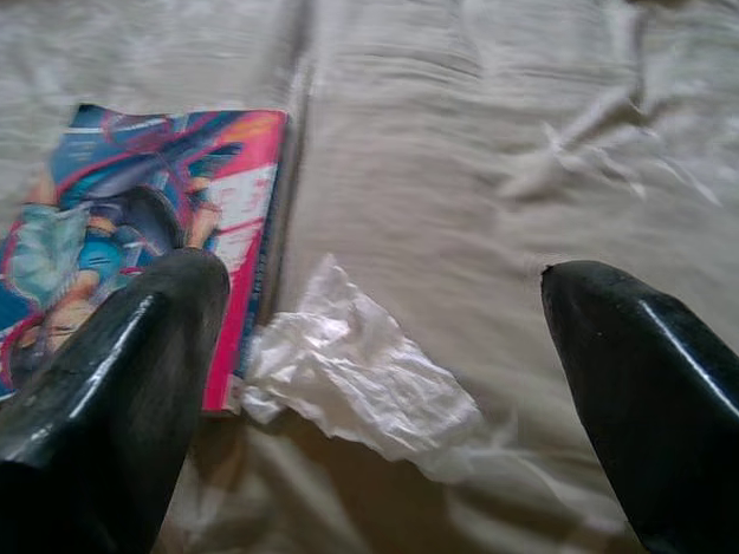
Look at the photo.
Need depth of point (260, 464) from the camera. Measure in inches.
9.1 inches

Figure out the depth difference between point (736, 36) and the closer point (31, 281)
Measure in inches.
7.1 inches

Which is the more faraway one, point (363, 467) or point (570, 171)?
point (570, 171)

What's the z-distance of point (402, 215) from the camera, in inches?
12.2 inches

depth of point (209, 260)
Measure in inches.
3.8 inches

